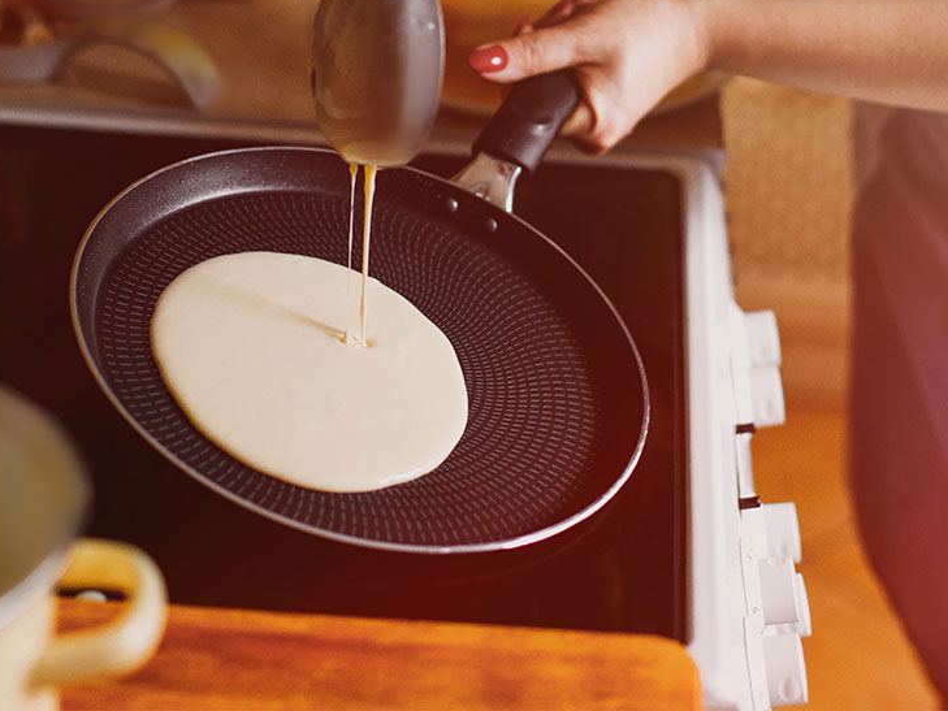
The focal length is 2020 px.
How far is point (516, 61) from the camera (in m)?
0.870
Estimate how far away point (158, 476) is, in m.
0.755
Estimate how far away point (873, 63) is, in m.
0.891
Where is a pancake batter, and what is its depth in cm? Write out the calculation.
Pixel: (307, 371)
Endpoints: (156, 306), (459, 436)
Apparent size = sqrt((459 - 156)^2 + (436 - 306)^2) = 330 px
Real size ≈ 13.4 cm
Distance = focal length * real size / apparent size = 2020 * 13.4 / 330 = 82.0 cm
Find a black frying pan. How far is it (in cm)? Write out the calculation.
Pixel: (450, 276)
Endpoints: (90, 226), (645, 417)
Apparent size = sqrt((645 - 90)^2 + (417 - 226)^2) = 587 px
Real size ≈ 24.6 cm
Distance = focal length * real size / apparent size = 2020 * 24.6 / 587 = 84.7 cm
